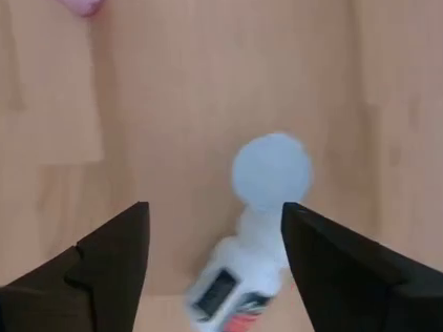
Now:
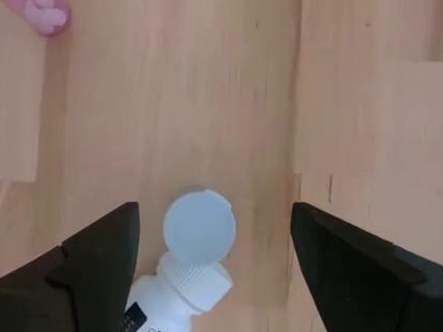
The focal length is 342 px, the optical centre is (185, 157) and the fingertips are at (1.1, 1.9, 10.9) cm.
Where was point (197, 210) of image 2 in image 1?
[266, 155]
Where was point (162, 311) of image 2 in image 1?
[252, 270]
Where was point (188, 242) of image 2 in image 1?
[263, 190]
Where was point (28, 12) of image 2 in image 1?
out of view
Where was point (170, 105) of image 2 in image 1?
[220, 58]
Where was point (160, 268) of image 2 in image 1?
[241, 227]
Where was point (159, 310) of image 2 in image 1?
[249, 269]
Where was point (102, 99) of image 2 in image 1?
[151, 66]
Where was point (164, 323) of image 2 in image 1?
[255, 282]
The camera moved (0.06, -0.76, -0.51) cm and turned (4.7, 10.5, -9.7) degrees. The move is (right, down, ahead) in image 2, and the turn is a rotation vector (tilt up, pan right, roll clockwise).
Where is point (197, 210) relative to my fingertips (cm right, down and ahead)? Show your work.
In image 1: (266, 155)
Lens distortion: small
Corrected for the turn = (266, 155) rotated by (-4.7, -10.5, 9.7) degrees = (199, 191)
Parallax in y = 191 - 210 = -19 px
Pixels from centre = 191 - 157 = 34 px
Depth = (focal length × move down - pixels from centre × move ahead) / parallax = (342 × (-0.76) - 34 × (-0.51)) / (-19) = (-259.92 - (-17.34)) / (-19) = -242.58 / (-19) = 12.8 cm
Right of the camera = (x - centre x) × depth / focal length = (197 - 185) × 12.8 / 342 = 0.4 cm
Down from the camera = (y - centre y) × depth / focal length = (210 - 157) × 12.8 / 342 = 2.0 cm
From the fingertips = (right, down, depth) - fingertips = (0.4, 2.0, 12.8) - (1.1, 1.9, 10.9) = (-0.7, 0.1, 1.9) cm
Between the fingers? no
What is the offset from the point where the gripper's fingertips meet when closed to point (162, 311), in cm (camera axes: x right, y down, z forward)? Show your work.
In image 1: (252, 270)
Lens distortion: small
Corrected for the turn = (252, 270) rotated by (-4.7, -10.5, 9.7) degrees = (167, 305)
Parallax in y = 305 - 311 = -6 px, too small to triangulate
Estimated depth ≈ 15.0 cm
Right of the camera = (x - centre x) × depth / focal length = (162 - 185) × 15.0 / 342 = -1.0 cm
Down from the camera = (y - centre y) × depth / focal length = (311 - 157) × 15.0 / 342 = 6.8 cm
From the fingertips = (right, down, depth) - fingertips = (-1.0, 6.8, 15.0) - (1.1, 1.9, 10.9) = (-2.1, 4.9, 4.1) cm
Between the fingers? no
